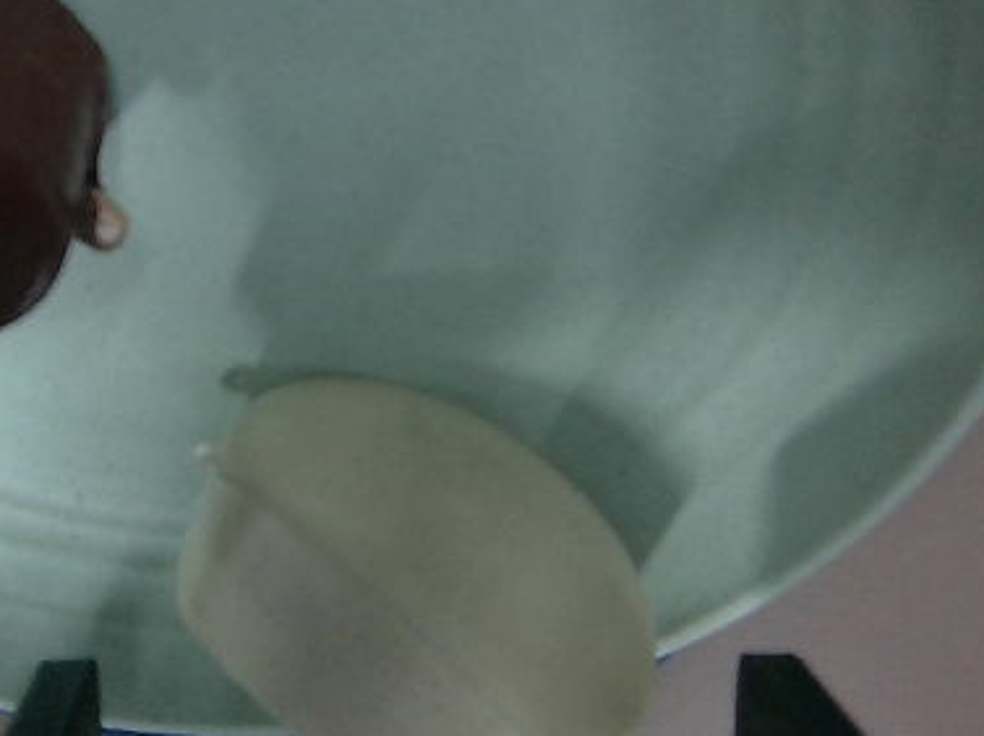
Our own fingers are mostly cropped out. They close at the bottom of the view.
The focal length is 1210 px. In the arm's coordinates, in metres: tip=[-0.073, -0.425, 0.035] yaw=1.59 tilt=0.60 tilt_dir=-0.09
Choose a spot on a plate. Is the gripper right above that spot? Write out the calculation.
Plate: pixel (609, 27)
Where the gripper would land: (411, 701)
Gap right in the picture ~ 0.019 m
Gap up in the picture ~ 0.082 m
Picture right, in the arm's axes = (cos(yaw), sin(yaw)) = (cos(1.59), sin(1.59)) = (-0.019, 1.000)
Picture up, in the arm's axes = (-sin(yaw), cos(yaw)) = (-1.000, -0.019)
Move = gap right * picture right + gap up * picture up = 0.019 * (-0.019, 1.000) + 0.082 * (-1.000, -0.019) = (-0.082, 0.017) m
Target = tip + move = (-0.073, -0.425) + (-0.082, 0.017) = (-0.155, -0.408) m
Length of the move = sqrt((-0.082)**2 + 0.017**2) = 0.084 m
Lined up (within 0.02 m)? 0.084 >= 0.02, so no
